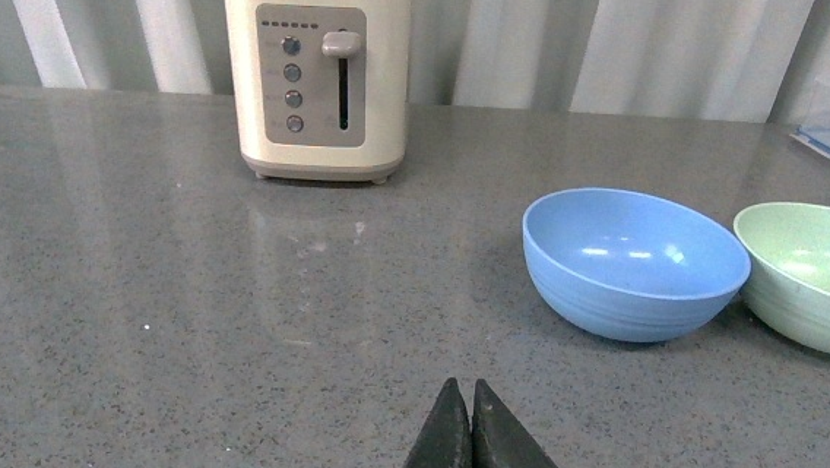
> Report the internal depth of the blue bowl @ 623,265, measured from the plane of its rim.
roughly 0.046 metres
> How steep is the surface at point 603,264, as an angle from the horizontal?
roughly 15 deg
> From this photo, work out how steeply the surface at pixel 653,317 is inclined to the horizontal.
roughly 75 deg
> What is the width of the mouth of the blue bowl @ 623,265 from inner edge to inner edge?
roughly 0.128 metres
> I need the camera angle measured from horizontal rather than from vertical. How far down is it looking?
roughly 28 deg
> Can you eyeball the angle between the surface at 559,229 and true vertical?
roughly 26 deg
